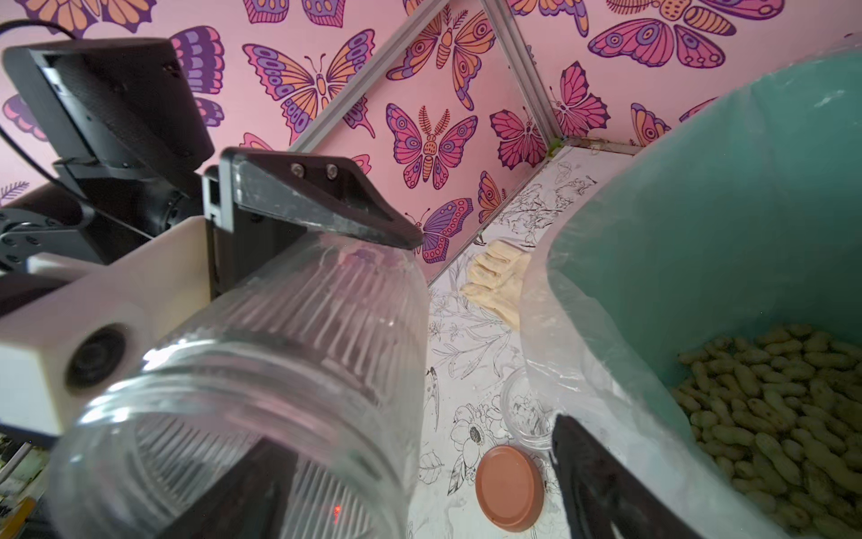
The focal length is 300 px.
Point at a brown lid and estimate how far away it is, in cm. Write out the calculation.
Location: (510, 491)
Opposite edges: (476, 492), (542, 485)
Apparent span = sqrt((542 - 476)^2 + (492 - 485)^2) = 66 px
Real span: about 8.3 cm
Distance from the camera = focal length * real span / apparent span = 300 * 8.3 / 66 = 37.7 cm
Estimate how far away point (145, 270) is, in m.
0.11
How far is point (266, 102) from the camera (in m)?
0.55
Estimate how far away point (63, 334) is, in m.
0.08
